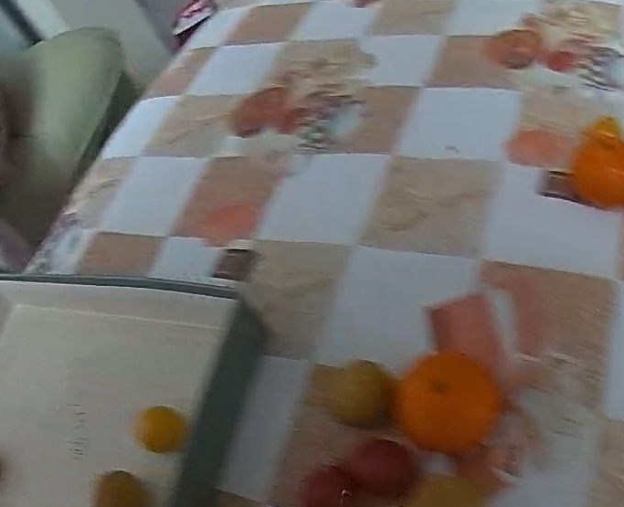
(1) Find the distance between the point at <428, 243> and the camera. A rough figure will do. Answer in a sentence.
Solution: The scene depth at the point at <428, 243> is 11 inches.
(2) Estimate the distance from the camera to the point at <281, 328>. A rough figure will do. Answer in a sentence.
Solution: The point at <281, 328> has a depth from the camera of 11 inches.
(3) Give me the depth of the point at <55, 59>. A rough figure will do. Answer in a sentence.
Solution: Measured from the camera, the point at <55, 59> is 32 inches away.
(4) Along the optical axis, what's the offset from the point at <101, 488> to the point at <212, 173>? A rough figure will do. Answer in a sentence.
Solution: The camera's distance to the point at <212, 173> is greater than its distance to the point at <101, 488> by 6 inches.
(5) Report the depth value at the point at <96, 56>. A rough figure will do. Answer in a sentence.
Solution: The distance from the camera to the point at <96, 56> is 32 inches.
(6) Compute the depth of the point at <131, 290> in camera coordinates. A rough figure will do. Answer in a sentence.
Solution: The photo places the point at <131, 290> at a depth of 11 inches.
